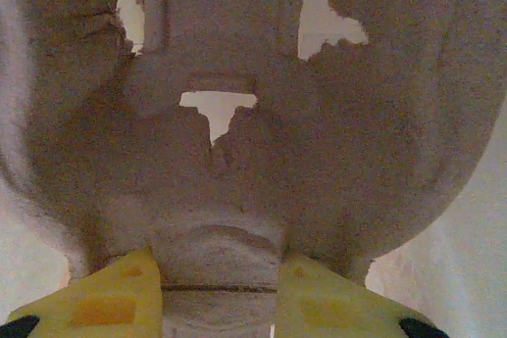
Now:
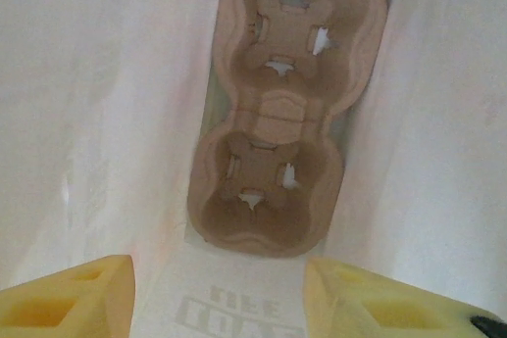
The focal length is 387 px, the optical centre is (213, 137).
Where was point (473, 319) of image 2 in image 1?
on the gripper
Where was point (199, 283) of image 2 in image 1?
out of view
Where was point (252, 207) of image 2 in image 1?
hidden
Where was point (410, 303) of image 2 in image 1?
on the gripper
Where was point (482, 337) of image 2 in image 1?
on the gripper
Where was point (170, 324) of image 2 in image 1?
out of view
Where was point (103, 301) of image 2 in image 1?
on the gripper
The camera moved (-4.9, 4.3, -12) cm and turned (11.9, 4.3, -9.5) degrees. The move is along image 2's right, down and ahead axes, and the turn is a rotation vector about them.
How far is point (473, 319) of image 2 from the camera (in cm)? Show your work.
Same point in image 1: it moves with the camera, so can't triangulate
Depth ~ 6.3 cm
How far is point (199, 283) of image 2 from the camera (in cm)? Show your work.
Same point in image 1: out of view, so can't triangulate
Depth ~ 24.9 cm
